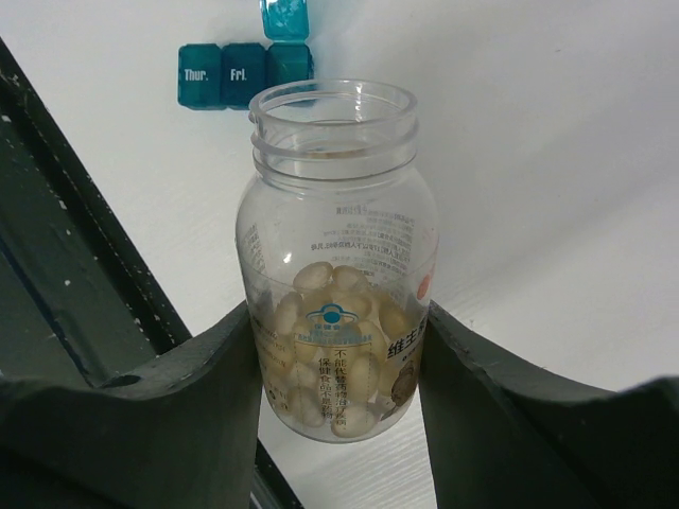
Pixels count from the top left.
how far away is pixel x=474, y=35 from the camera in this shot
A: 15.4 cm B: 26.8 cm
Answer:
B
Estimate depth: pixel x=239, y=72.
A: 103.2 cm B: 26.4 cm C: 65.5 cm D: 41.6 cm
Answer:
B
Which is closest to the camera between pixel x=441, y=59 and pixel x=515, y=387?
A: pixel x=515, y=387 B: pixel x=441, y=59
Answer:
A
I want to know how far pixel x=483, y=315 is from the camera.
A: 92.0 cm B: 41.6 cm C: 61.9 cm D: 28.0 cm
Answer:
D
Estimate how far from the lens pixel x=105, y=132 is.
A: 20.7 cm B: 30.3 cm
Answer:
B
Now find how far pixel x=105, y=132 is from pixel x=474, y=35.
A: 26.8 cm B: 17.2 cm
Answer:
A
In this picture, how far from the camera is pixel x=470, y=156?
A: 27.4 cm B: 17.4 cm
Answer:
A
